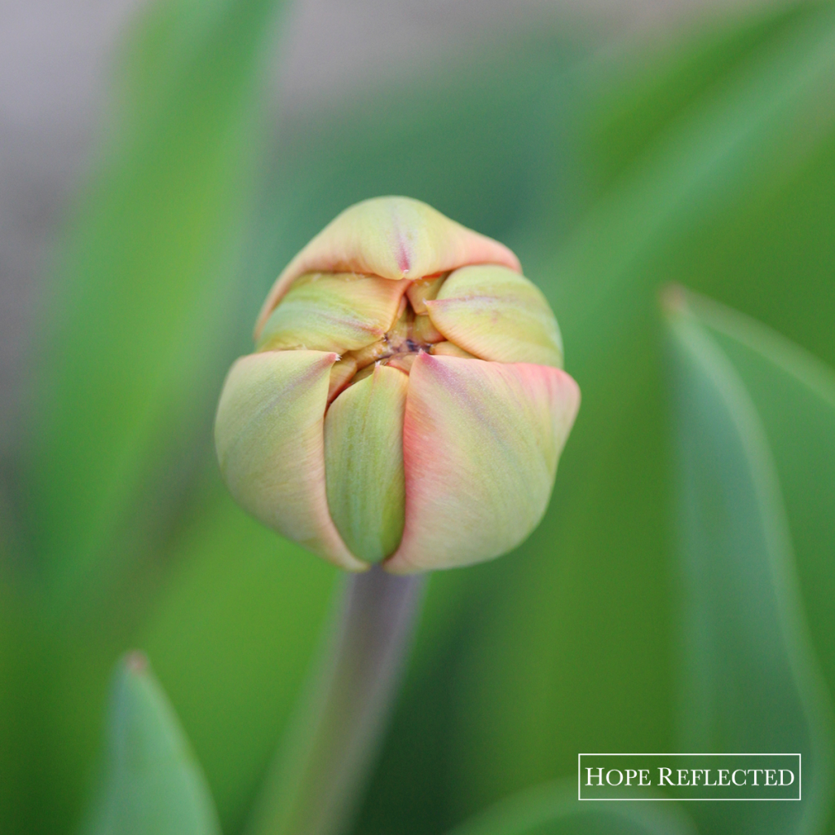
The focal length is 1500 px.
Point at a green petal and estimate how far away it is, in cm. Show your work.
Pixel: (388, 247)
Endpoints: (278, 277), (506, 247)
Size in pixels = √((506 - 278)² + (277 - 247)²) = 230 px
Real size ≈ 2.3 cm
Depth = focal length · real size / size in pixels = 1500 · 2.3 / 230 = 15.0 cm
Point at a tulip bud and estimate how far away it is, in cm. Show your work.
Pixel: (398, 394)
Endpoints: (361, 567), (439, 214)
Size in pixels = √((439 - 361)² + (567 - 214)²) = 362 px
Real size ≈ 3.6 cm
Depth = focal length · real size / size in pixels = 1500 · 3.6 / 362 = 14.9 cm
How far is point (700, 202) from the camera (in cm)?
22.1
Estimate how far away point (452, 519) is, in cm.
14.8
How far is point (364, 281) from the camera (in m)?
0.150
